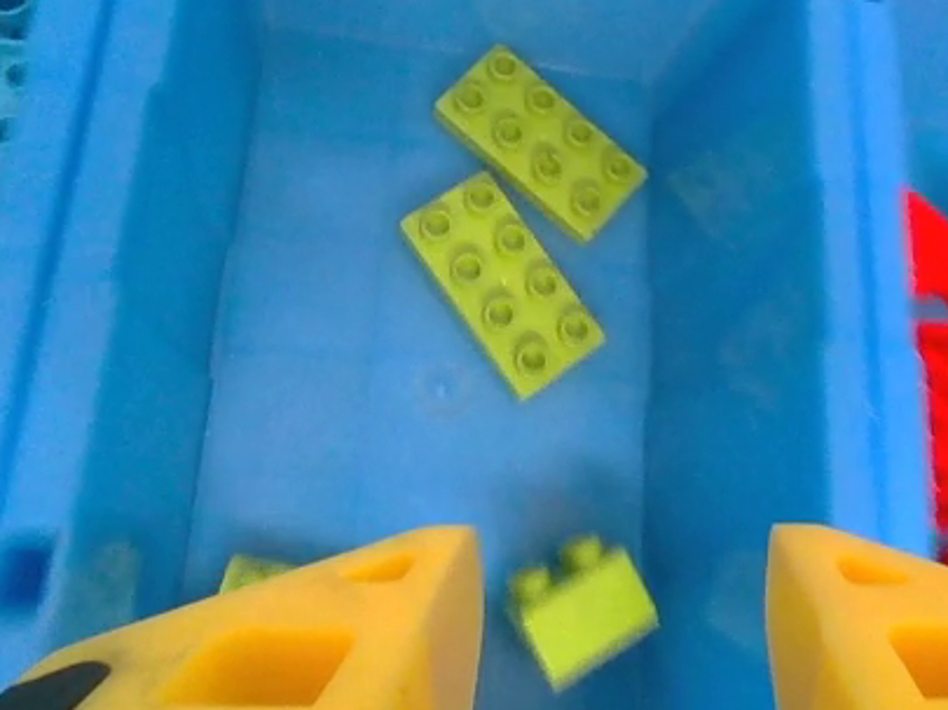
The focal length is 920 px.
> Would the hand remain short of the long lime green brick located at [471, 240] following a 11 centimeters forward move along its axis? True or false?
True.
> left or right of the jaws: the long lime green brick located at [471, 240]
Left.
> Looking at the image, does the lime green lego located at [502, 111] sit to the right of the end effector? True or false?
False.
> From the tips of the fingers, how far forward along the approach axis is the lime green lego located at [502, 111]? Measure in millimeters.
208 millimeters.
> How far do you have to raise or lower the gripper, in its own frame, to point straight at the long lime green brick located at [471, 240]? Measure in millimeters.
Down: 51 millimeters.
